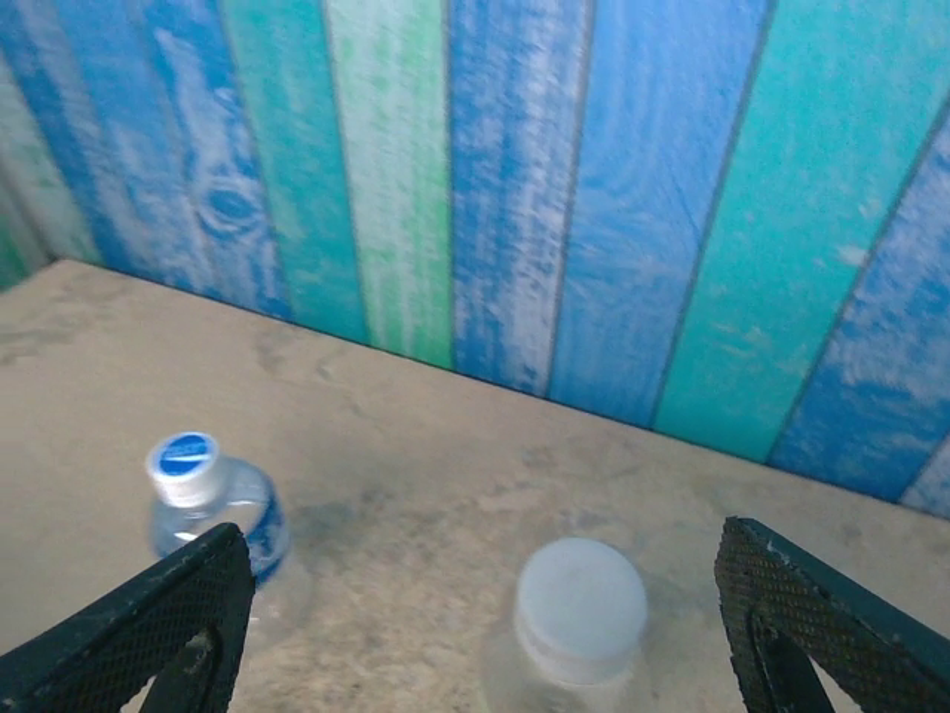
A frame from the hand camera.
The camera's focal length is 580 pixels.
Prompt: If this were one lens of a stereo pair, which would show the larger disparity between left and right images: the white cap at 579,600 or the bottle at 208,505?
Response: the white cap

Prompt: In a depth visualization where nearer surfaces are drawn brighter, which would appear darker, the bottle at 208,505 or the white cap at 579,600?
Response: the bottle

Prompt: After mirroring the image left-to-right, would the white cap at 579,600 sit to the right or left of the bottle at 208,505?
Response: left

